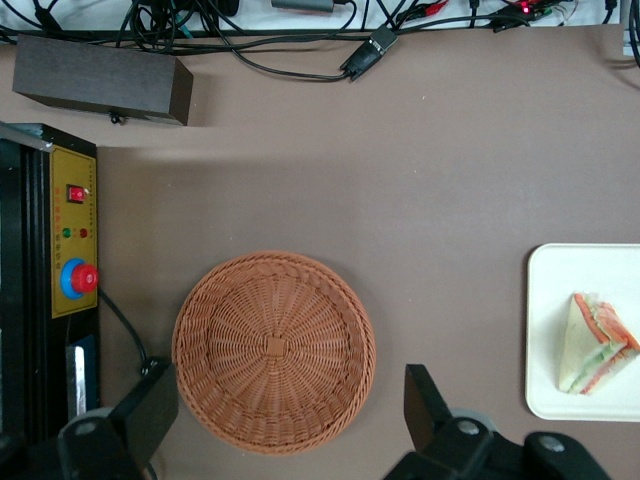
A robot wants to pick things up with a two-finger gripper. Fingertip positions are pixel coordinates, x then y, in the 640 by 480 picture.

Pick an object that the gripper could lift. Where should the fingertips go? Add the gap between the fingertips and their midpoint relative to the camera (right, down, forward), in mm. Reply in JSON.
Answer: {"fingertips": [[357, 43], [381, 68]], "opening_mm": 53, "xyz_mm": [71, -288, 587]}

